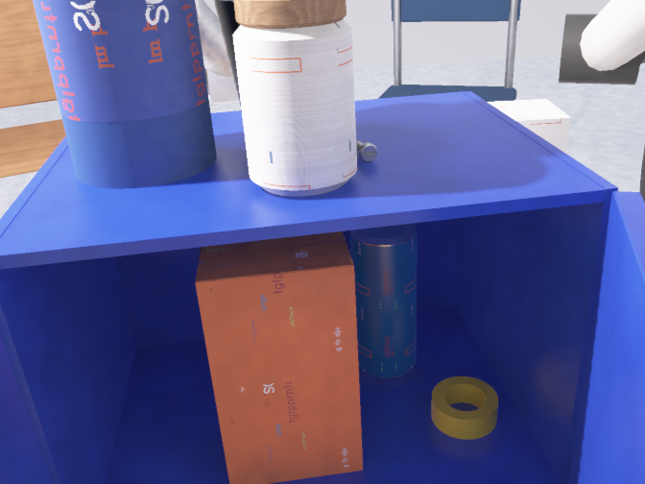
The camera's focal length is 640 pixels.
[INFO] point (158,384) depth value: 55.6 centimetres.
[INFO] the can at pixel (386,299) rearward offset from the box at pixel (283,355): 10.0 centimetres.
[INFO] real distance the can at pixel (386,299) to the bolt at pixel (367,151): 15.2 centimetres.
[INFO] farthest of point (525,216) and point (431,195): Point (525,216).
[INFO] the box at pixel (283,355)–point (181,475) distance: 13.6 centimetres.
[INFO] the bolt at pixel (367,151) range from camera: 39.1 centimetres.
